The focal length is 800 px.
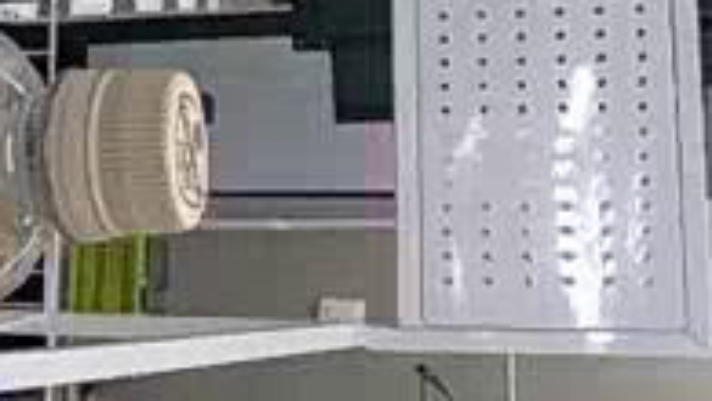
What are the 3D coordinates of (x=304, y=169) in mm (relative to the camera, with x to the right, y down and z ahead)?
(-152, -89, 2263)

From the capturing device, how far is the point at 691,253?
1.773ft

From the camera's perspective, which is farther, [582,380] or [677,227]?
[582,380]

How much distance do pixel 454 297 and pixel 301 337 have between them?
0.11 meters

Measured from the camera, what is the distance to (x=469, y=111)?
543 mm

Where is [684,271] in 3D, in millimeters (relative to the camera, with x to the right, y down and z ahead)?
(201, 44, 539)

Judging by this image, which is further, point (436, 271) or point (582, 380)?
point (582, 380)

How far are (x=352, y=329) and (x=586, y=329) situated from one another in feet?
0.48

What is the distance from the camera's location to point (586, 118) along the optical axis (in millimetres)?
544

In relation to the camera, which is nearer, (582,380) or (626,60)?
(626,60)

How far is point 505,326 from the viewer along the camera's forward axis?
53.7 centimetres

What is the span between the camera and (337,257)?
2.21 metres

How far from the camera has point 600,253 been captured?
0.54 meters

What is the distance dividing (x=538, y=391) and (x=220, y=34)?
129.7 cm

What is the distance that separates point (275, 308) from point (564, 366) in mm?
764

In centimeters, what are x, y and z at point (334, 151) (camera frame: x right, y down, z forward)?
(-7.0, -14.1, 226.4)

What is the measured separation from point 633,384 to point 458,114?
1832 millimetres

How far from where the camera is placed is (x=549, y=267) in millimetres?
539

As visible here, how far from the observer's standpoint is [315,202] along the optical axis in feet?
7.44

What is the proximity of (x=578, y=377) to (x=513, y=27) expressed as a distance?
1798 millimetres

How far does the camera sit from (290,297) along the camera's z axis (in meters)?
2.21
